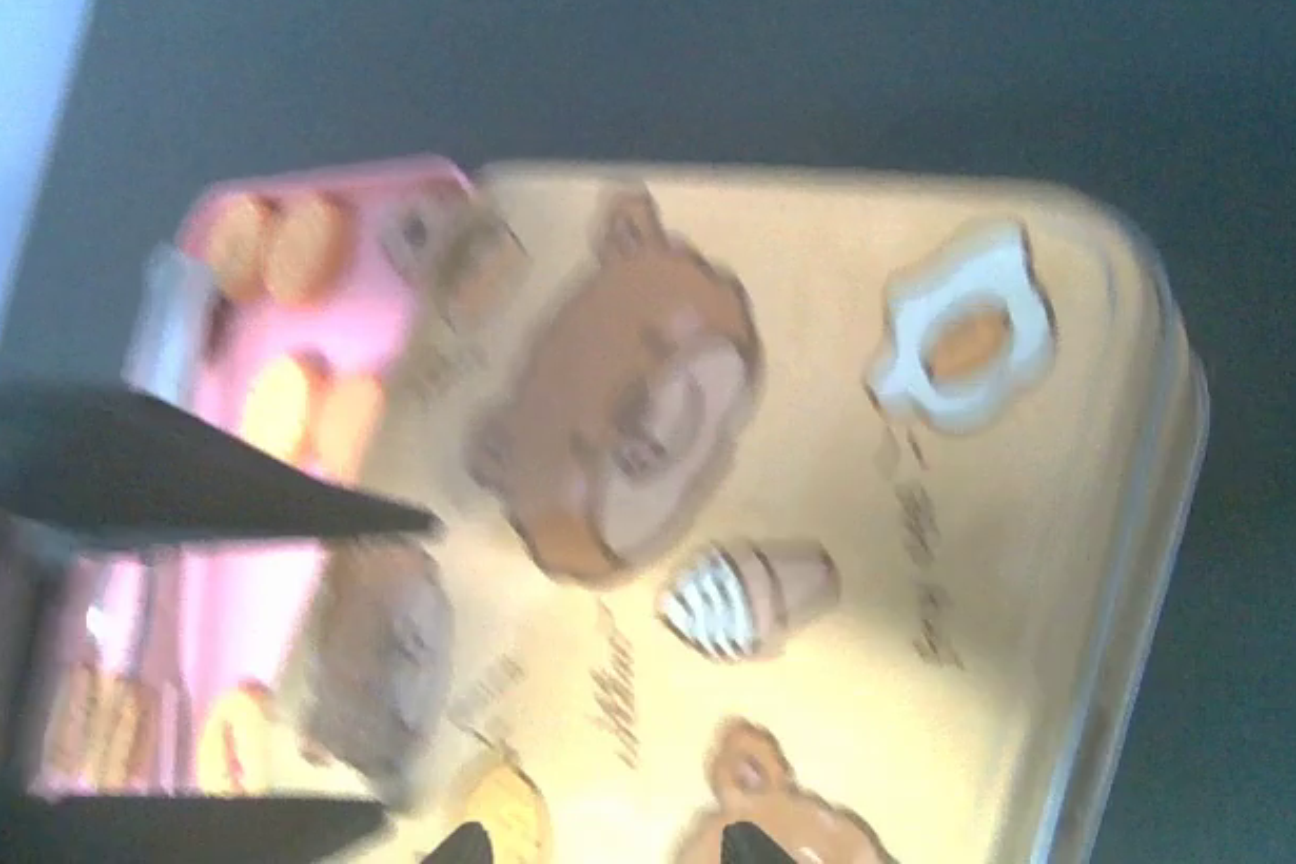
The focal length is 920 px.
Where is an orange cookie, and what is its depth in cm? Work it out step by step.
Location: (312, 237)
Edge pixels: (292, 303), (327, 197)
Size in the image = √((327 − 292)² + (303 − 197)²) = 112 px
True size ≈ 4.7 cm
Depth = focal length × true size / size in the image = 920 × 4.7 / 112 = 38.6 cm
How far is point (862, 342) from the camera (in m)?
0.17
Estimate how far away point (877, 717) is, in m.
0.15
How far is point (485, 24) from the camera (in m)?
0.37
